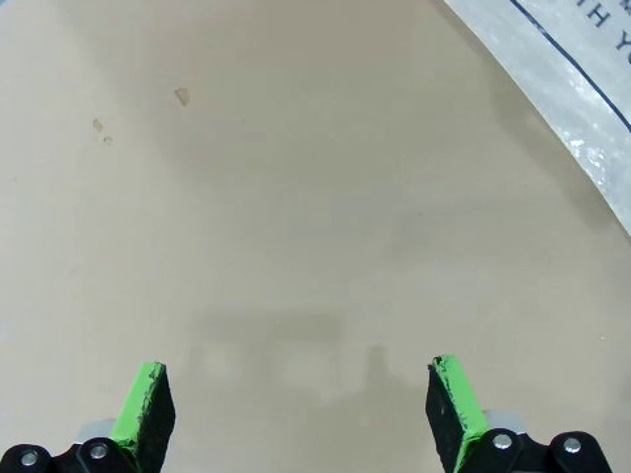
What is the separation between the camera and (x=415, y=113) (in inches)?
10.15

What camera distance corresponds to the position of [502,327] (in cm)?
23.9

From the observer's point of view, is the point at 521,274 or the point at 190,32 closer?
the point at 521,274

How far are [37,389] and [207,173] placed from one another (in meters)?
0.176

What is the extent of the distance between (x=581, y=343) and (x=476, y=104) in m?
0.147

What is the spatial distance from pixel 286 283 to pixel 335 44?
5.62 inches

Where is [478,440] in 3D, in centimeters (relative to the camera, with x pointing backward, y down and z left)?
(-9.6, 4.6, -3.6)

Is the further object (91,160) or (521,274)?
(91,160)

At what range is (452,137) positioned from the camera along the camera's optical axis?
0.254 metres

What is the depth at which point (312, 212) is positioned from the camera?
10.07 inches

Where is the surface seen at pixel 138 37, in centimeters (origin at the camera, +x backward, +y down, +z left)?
(-28.2, -13.1, 11.6)

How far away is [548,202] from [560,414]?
0.119 m

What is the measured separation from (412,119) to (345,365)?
13.9 centimetres

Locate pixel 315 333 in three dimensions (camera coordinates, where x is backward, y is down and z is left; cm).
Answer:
(-24.8, 5.1, 0.0)

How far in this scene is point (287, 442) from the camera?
24.1 cm

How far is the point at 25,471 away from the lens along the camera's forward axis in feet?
0.262

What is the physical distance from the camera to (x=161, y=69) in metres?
0.277

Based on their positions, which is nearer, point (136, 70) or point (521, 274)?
point (521, 274)

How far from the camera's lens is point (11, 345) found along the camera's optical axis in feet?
0.861

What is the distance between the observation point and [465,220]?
9.76 inches

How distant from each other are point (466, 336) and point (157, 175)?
0.195 metres
